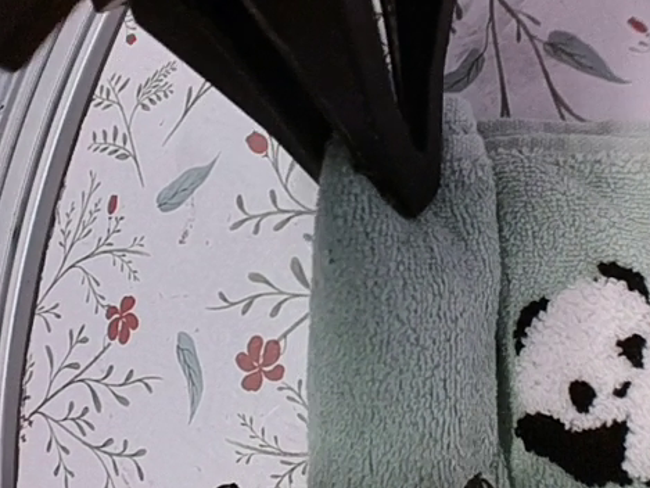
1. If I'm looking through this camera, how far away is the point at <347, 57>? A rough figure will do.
about 78 millimeters
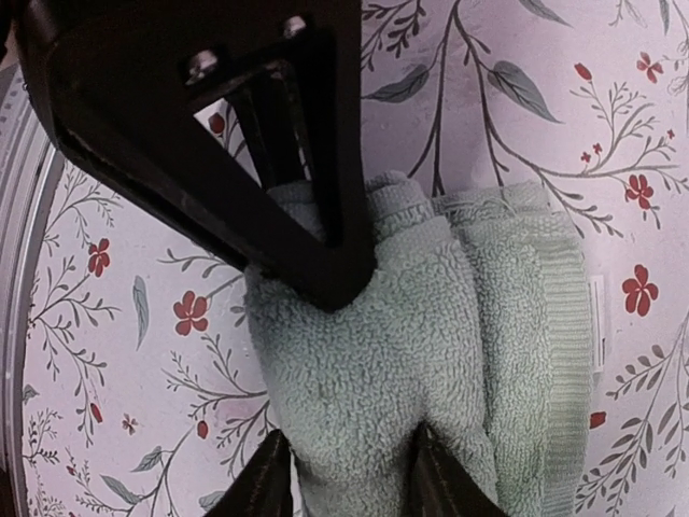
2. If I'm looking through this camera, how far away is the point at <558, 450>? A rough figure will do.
about 91 millimeters
